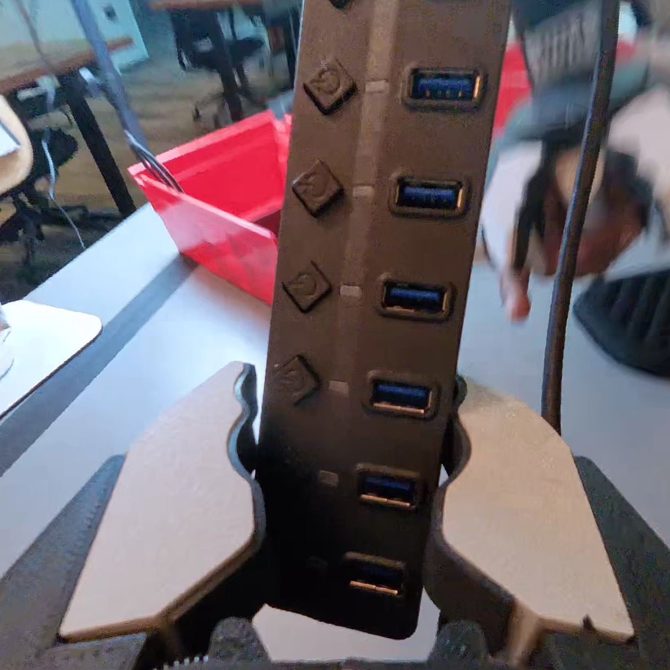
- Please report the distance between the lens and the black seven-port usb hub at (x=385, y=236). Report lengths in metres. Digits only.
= 0.100
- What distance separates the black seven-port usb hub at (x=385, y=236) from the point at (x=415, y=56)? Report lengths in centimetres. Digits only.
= 3.6
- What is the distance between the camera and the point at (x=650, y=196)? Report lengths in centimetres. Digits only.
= 20.0
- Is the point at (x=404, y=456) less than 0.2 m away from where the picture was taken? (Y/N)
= Y
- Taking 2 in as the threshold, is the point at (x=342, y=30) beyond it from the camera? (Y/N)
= Y
